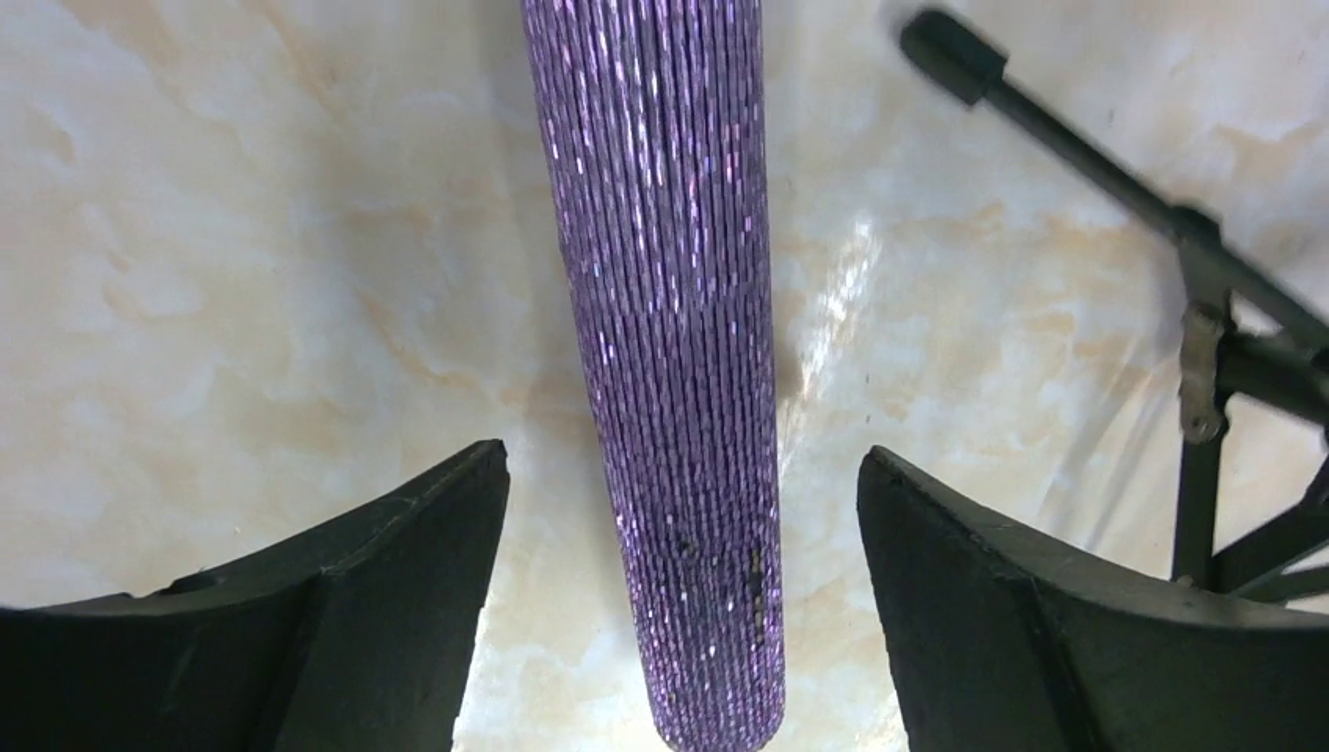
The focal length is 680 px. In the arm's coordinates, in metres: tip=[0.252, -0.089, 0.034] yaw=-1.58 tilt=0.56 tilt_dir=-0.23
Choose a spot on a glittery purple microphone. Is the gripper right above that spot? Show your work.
Glittery purple microphone: pixel (643, 63)
Going straight down, the gripper lands at: (675, 463)
Offset right in the picture: about -0.008 m
Offset up in the picture: about 0.078 m
Picture right, in the arm's axes = (cos(yaw), sin(yaw)) = (cos(-1.58), sin(-1.58)) = (-0.009, -1.000)
Picture up, in the arm's axes = (-sin(yaw), cos(yaw)) = (1.000, -0.009)
Move = offset right * picture right + offset up * picture up = -0.008 * (-0.009, -1.000) + 0.078 * (1.000, -0.009) = (0.078, 0.007) m
New position = tip + move = (0.252, -0.089) + (0.078, 0.007) = (0.330, -0.082) m
Distance to move = sqrt(0.078^2 + 0.007^2) = 0.078 m
Lined up (within 0.02 m)? 0.078 >= 0.02, so no
